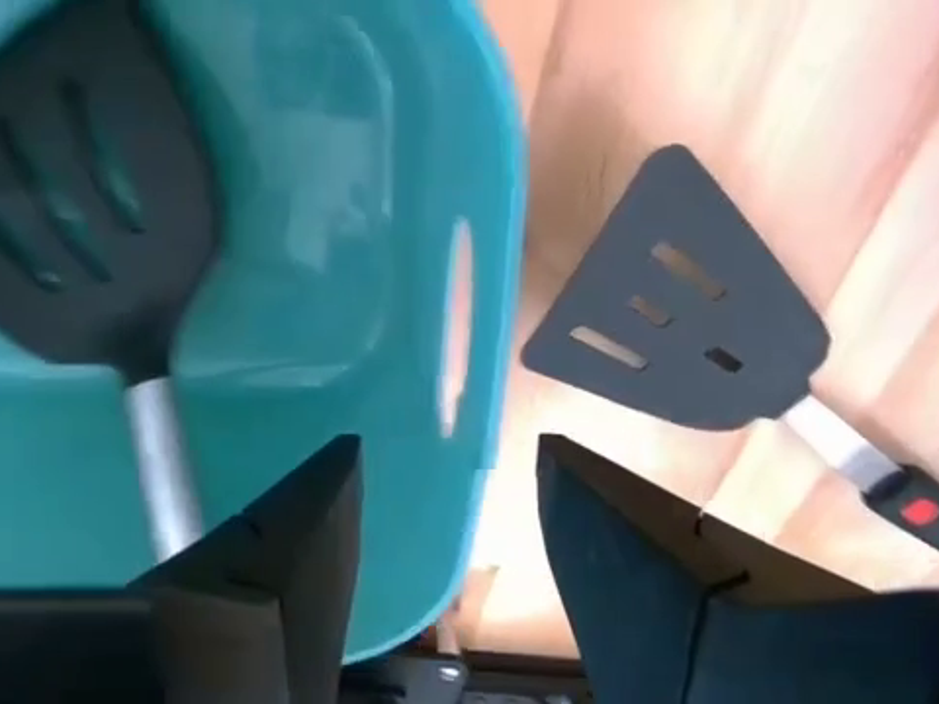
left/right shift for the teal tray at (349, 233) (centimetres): left by 2.7
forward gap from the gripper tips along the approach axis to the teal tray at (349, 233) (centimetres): 14.1
